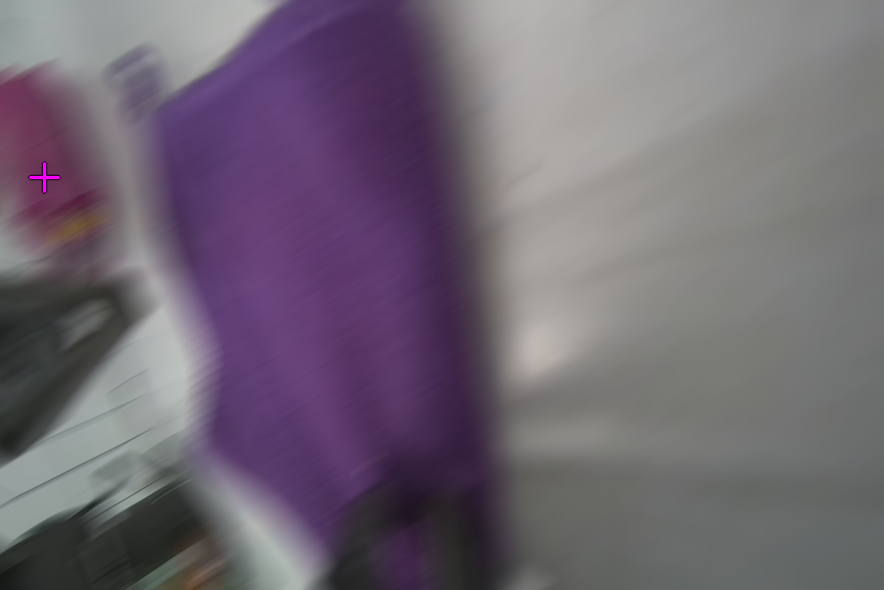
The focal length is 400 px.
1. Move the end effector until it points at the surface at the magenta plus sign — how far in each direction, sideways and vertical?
11.7 inches to the left / 0.7 inches up
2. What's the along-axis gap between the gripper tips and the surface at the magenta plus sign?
10.0 inches
